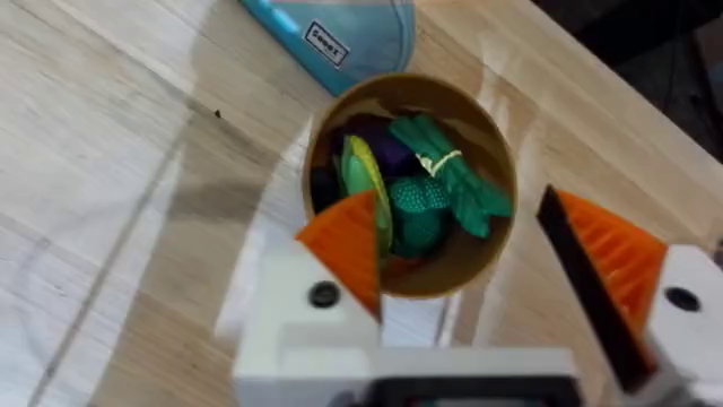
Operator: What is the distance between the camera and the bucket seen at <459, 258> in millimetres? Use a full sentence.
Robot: The bucket seen at <459, 258> appears at a camera distance of 257 millimetres.
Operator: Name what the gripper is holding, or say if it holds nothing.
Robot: Nothing
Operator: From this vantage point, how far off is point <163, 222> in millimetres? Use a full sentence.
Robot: Looking through the camera, point <163, 222> is about 282 millimetres away.
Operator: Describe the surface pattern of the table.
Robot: The table has a light wood grain pattern.
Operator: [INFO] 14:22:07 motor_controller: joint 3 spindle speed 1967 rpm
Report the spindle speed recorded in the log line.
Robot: 1967 rpm
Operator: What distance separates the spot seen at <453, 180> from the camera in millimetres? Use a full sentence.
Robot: From the viewpoint of this photo, the spot seen at <453, 180> is 258 millimetres away.
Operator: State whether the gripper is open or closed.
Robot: The gripper is open.
